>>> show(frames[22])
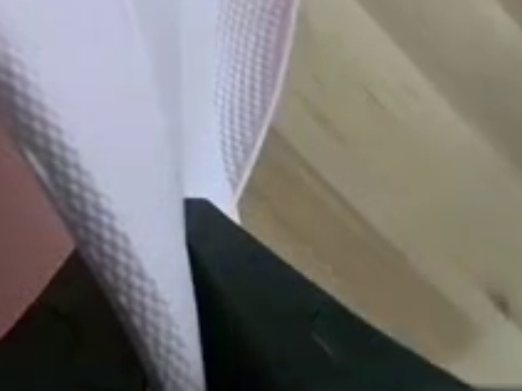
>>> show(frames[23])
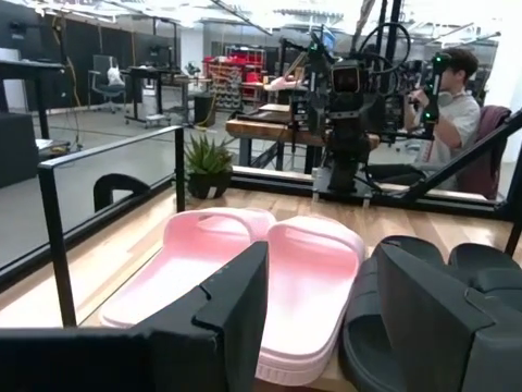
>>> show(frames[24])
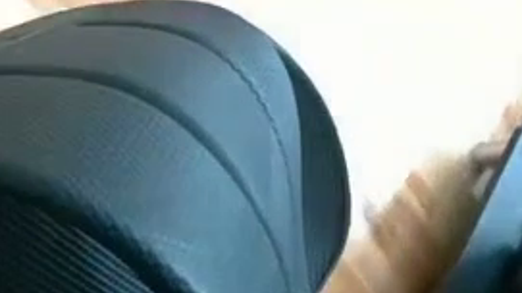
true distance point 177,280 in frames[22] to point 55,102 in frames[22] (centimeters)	2.2
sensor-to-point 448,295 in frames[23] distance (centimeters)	6.7
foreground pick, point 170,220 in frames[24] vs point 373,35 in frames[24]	point 170,220 in frames[24]
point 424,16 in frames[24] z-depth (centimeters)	28.6
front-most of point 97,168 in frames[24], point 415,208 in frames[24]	point 97,168 in frames[24]
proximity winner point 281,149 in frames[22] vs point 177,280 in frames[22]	point 177,280 in frames[22]
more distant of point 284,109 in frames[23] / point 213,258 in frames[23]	point 284,109 in frames[23]
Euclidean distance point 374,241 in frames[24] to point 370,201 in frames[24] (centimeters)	1.6
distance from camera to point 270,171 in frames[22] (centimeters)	33.9
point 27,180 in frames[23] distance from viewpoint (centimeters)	351.9
